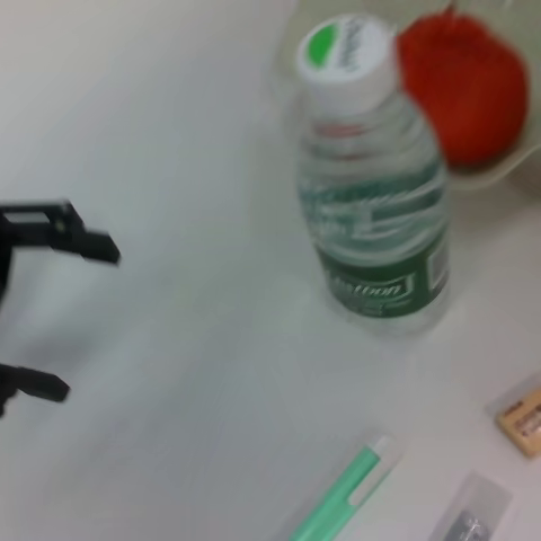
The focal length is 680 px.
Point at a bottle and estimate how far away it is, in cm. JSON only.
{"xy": [372, 179], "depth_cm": 25.6}
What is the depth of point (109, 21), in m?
0.578
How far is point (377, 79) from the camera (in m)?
0.224
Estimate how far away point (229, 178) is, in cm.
44.5
